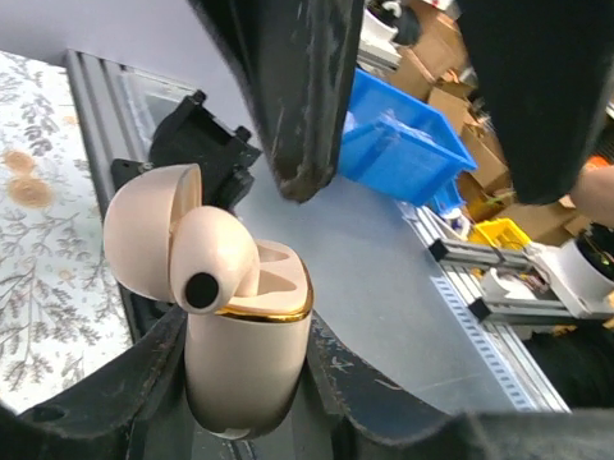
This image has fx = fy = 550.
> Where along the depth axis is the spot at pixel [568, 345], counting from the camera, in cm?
96.7 centimeters
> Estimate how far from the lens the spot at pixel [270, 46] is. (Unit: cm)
9.9 centimeters
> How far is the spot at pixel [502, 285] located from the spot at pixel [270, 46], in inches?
33.6 inches
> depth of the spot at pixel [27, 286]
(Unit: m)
0.410 meters
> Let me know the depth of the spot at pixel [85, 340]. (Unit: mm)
408 millimeters
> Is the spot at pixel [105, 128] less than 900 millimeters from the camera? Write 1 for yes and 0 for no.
1
